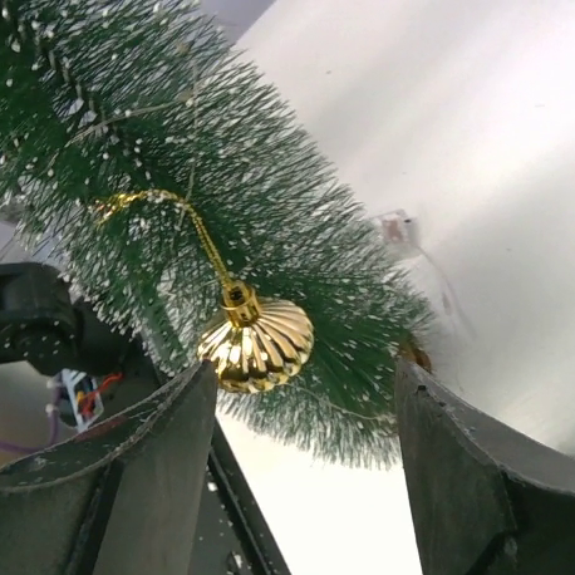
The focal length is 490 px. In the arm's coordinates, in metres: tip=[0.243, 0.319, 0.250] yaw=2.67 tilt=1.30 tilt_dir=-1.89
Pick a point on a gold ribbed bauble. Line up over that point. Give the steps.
Gold ribbed bauble: pixel (259, 339)
Going straight down, the gripper lands at: (463, 448)
Offset right in the image: about -0.015 m
Offset up in the image: about 0.012 m
Image right, in the arm's axes = (cos(yaw), sin(yaw)) = (cos(2.67), sin(2.67)) = (-0.891, 0.454)
Image up, in the arm's axes = (-sin(yaw), cos(yaw)) = (-0.454, -0.891)
Move = offset right * image right + offset up * image up = -0.015 * (-0.891, 0.454) + 0.012 * (-0.454, -0.891) = (0.008, -0.018) m
New position = tip + move = (0.243, 0.319) + (0.008, -0.018) = (0.251, 0.301) m
Distance to move = sqrt(0.008^2 + (-0.018)^2) = 0.01970 m
Lined up before moving (within 0.02 m)? 0.01970 < 0.02, so yes
